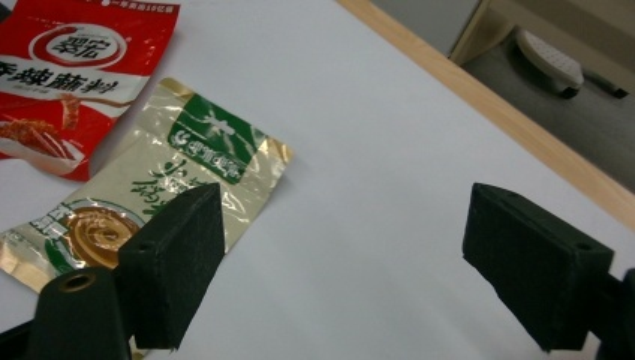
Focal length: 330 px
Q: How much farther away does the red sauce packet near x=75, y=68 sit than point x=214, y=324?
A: 89 mm
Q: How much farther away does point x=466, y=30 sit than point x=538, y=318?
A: 1250 mm
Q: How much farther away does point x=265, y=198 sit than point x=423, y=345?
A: 36 mm
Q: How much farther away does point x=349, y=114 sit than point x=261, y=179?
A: 78 mm
